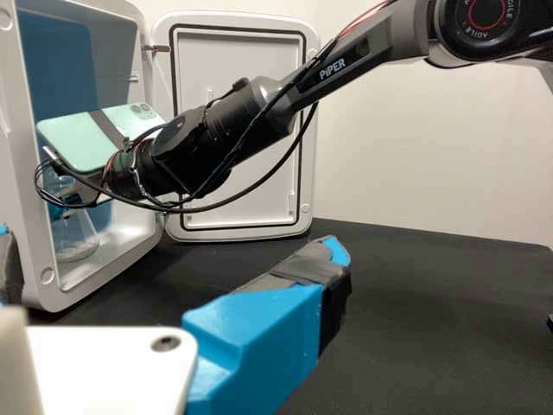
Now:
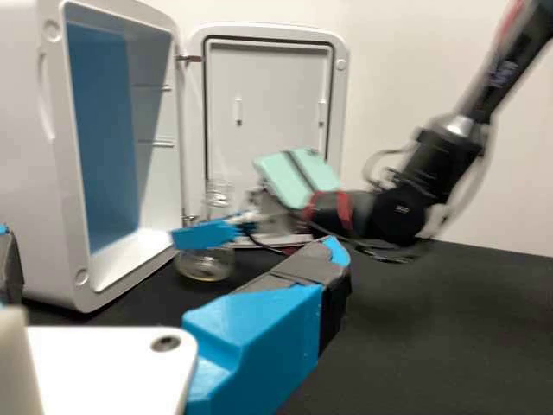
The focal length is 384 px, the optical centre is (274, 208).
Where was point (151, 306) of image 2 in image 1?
[122, 304]
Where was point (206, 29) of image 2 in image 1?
[173, 18]
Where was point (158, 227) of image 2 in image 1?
[128, 222]
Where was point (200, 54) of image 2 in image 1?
[167, 43]
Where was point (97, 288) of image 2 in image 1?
[64, 287]
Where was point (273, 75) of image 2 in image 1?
[243, 65]
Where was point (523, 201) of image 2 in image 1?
[492, 188]
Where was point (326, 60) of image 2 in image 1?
[297, 50]
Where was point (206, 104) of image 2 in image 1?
[175, 95]
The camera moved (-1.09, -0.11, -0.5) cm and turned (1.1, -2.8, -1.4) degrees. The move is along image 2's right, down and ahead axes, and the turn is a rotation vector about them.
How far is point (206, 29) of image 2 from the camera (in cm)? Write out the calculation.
Match in image 1: (173, 18)
Lens distortion: small
With the camera's turn undone = (173, 18) rotated by (-1.1, 2.8, 1.4) degrees = (198, 27)
Parallax in x = 198 - 206 = -8 px, too small to triangulate
Depth ≈ 60.3 cm
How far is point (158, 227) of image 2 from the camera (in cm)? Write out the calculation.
Match in image 1: (128, 222)
Lens distortion: small
With the camera's turn undone = (128, 222) rotated by (-1.1, 2.8, 1.4) degrees = (149, 226)
Parallax in x = 149 - 158 = -9 px, too small to triangulate
Depth ≈ 69.5 cm
